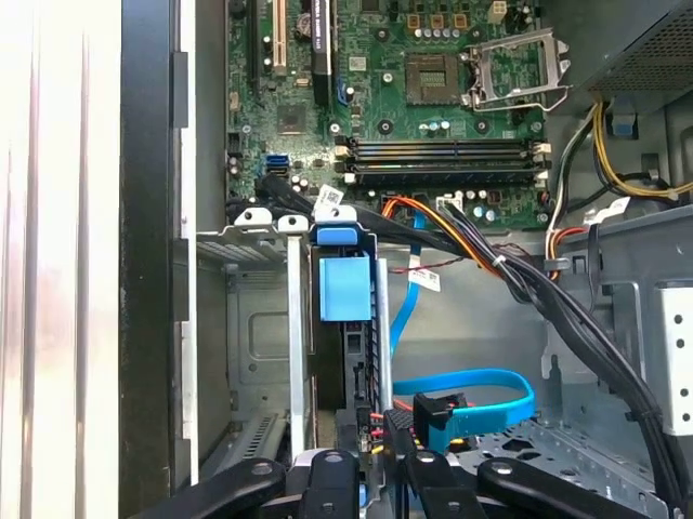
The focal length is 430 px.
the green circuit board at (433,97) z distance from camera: 0.330 m.
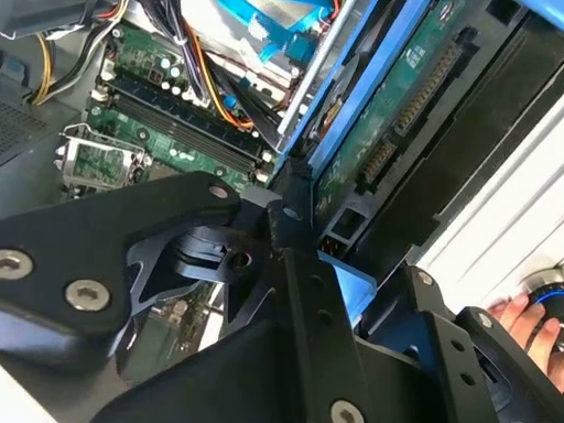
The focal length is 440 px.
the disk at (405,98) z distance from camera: 0.116 m.
